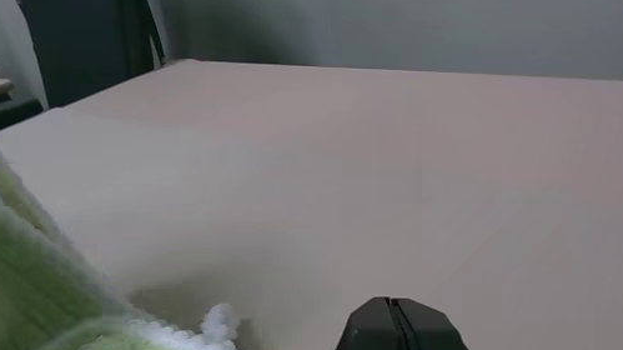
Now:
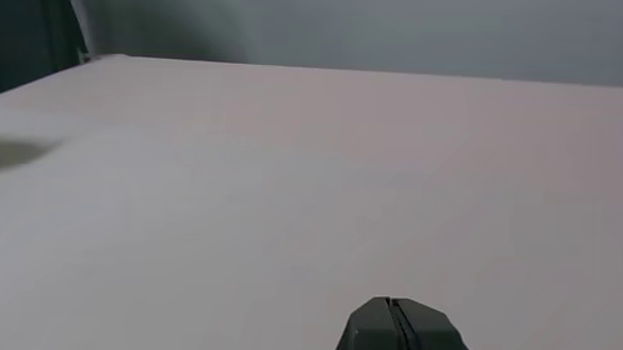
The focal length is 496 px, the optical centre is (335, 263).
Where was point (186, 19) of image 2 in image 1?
[257, 22]
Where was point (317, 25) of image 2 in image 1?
[386, 25]
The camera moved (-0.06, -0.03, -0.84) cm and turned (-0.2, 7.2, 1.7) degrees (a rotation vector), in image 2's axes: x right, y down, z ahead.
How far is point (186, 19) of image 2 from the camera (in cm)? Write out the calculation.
Match in image 1: (257, 22)
Lens distortion: small
Without the rotation = (257, 22) rotated by (0.2, -7.2, -1.7) degrees = (184, 16)
Parallax in y = 16 - 19 = -3 px, too small to triangulate
Estimated depth ≈ 85.0 cm
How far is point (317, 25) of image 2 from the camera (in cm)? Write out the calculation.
Match in image 1: (386, 25)
Lens distortion: small
Without the rotation = (386, 25) rotated by (0.2, -7.2, -1.7) degrees = (316, 23)
Parallax in y = 23 - 25 = -2 px, too small to triangulate
Estimated depth ≈ 79.6 cm
